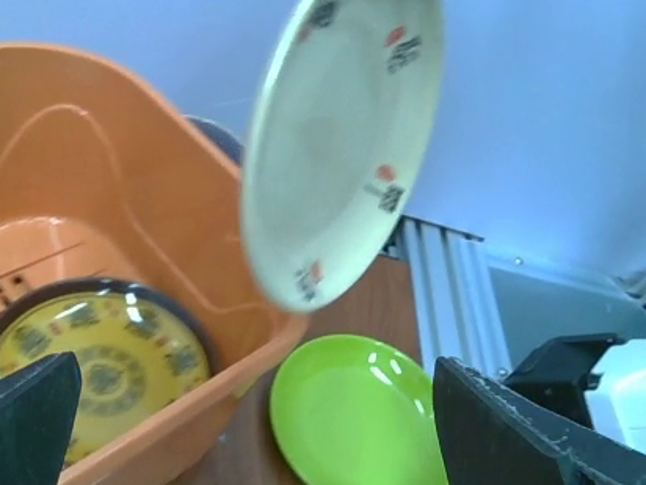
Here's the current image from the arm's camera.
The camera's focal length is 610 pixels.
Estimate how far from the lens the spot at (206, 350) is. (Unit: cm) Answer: 42.2 cm, roughly.
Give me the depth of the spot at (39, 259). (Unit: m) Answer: Depth: 0.447 m.
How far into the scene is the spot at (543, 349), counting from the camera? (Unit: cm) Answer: Depth: 41.3 cm.
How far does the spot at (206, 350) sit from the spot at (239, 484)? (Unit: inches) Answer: Looks like 3.7 in.
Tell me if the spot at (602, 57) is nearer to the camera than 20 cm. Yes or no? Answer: No
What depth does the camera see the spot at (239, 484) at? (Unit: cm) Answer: It's 40.4 cm away.
